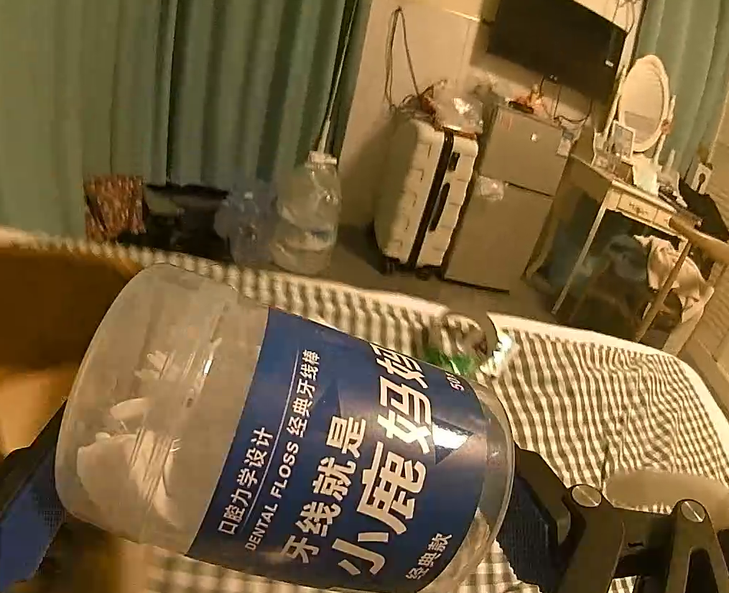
Operator: Tell me if the surface at (227, 7) is beyond 10 feet from the camera. (yes/no)
Robot: no
Operator: Depth of the surface at (378, 69) from the viewer? A rough figure will do. Answer in a sentence.
Robot: The surface at (378, 69) sits 6 feet from the camera.
Operator: please estimate depth for the surface at (51, 307)
A rough figure will do. Answer in a sentence.
Robot: From the look of it, the surface at (51, 307) is 1 foot from the camera.
Operator: I'm checking: the surface at (304, 288) further than 4 feet from the camera? (yes/no)
Robot: no
Operator: Depth of the surface at (247, 173) from the viewer? A rough figure will do. Answer in a sentence.
Robot: The surface at (247, 173) is at a depth of 7 feet.
